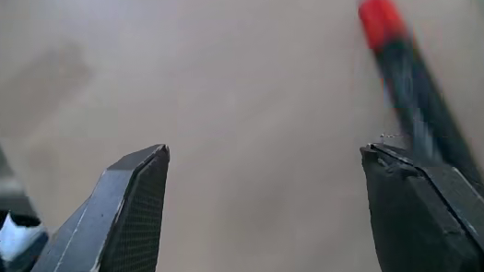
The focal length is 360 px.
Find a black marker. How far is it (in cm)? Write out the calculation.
Position in the image: (407, 91)
Edge pixels: (398, 120), (442, 98)
Size in pixels = √((442 − 398)² + (120 − 98)²) = 49 px
Physical size ≈ 2.3 cm
Distance from the camera = focal length × physical size ÷ size in pixels = 360 × 2.3 ÷ 49 = 16.9 cm
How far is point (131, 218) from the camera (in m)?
0.069
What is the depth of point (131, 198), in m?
0.070
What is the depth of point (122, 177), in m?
0.074
